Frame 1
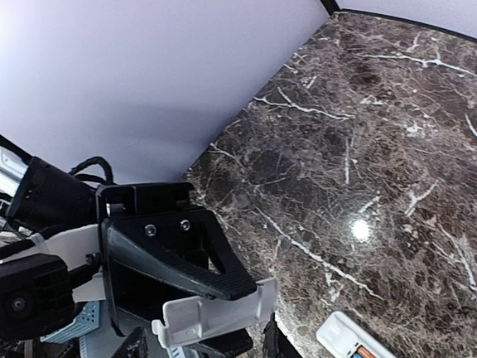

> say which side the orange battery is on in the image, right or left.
right
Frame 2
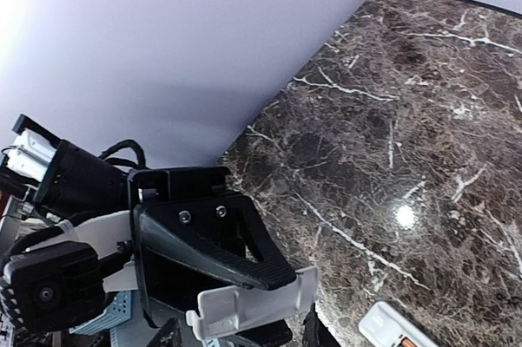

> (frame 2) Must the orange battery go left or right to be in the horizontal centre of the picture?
left
